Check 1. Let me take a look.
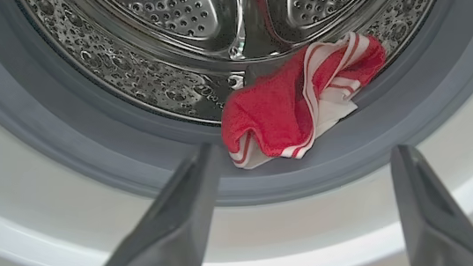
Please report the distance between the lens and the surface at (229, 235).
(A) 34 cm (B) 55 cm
A
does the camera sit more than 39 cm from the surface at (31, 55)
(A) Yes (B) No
B
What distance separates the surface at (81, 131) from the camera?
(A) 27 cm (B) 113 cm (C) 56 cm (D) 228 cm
A
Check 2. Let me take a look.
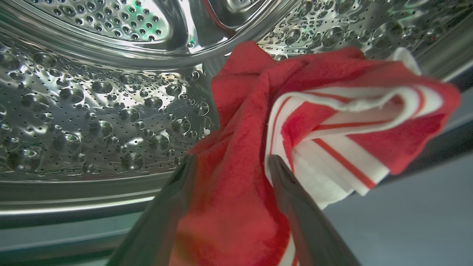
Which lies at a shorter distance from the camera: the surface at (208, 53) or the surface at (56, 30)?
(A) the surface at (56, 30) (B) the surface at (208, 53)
A
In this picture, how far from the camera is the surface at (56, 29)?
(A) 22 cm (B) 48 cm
A
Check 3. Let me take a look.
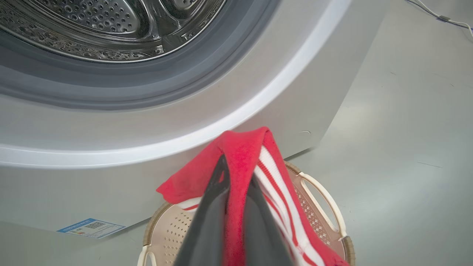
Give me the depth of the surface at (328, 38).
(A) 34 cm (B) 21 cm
B
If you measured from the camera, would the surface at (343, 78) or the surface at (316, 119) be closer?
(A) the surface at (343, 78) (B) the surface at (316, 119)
A
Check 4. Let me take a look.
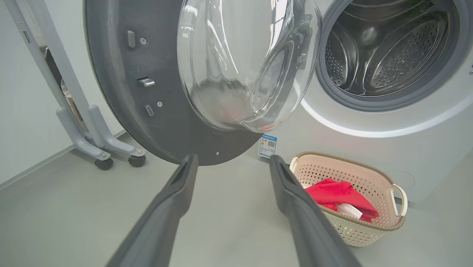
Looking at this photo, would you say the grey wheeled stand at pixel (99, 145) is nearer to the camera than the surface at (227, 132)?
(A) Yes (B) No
B
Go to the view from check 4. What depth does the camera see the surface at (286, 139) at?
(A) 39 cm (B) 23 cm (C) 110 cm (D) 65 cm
D
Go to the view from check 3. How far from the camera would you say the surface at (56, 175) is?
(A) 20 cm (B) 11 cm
A
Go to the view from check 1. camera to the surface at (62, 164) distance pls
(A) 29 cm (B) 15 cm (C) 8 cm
A
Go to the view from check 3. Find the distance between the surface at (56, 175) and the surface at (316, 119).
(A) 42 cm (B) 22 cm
A
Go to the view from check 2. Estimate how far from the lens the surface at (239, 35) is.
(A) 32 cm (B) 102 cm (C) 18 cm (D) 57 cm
A
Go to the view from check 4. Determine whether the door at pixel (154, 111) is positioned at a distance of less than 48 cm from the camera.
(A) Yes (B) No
A
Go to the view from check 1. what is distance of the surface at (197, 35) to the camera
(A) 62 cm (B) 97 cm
A
